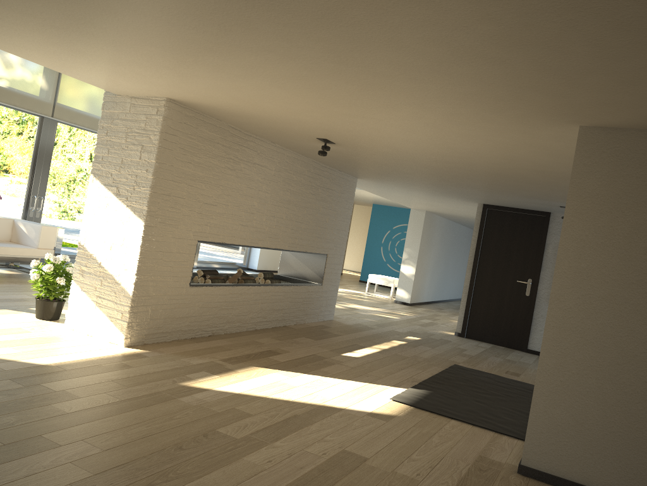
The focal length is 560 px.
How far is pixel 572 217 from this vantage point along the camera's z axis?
3074mm

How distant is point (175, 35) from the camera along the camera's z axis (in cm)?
273

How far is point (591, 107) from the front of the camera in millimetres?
2733

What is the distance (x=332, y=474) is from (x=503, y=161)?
293 cm

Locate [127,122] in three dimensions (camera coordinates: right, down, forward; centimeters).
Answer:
(-157, -91, 448)

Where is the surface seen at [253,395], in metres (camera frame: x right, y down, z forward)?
(-0.46, 1.05, 3.68)

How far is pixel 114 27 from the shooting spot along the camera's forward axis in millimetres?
2783

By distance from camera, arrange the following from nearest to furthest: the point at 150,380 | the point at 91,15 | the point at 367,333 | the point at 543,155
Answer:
1. the point at 91,15
2. the point at 150,380
3. the point at 543,155
4. the point at 367,333

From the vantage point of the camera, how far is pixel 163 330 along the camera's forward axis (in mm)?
4688

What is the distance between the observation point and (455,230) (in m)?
13.6

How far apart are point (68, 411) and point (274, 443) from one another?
1.07 meters

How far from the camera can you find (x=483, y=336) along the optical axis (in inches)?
315

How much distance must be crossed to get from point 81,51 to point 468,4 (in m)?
2.47

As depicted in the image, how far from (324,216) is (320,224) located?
133 millimetres

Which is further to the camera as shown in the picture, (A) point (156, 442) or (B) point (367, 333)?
(B) point (367, 333)

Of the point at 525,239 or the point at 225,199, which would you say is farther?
the point at 525,239

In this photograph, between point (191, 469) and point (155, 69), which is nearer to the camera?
point (191, 469)

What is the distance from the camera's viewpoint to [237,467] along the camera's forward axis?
2573 mm

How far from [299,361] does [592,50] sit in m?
3.54

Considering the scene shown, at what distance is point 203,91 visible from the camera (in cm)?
388

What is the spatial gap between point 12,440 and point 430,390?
10.3 feet

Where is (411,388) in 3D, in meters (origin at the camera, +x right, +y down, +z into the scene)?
(0.71, 1.24, 4.53)

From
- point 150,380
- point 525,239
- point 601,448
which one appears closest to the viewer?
point 601,448
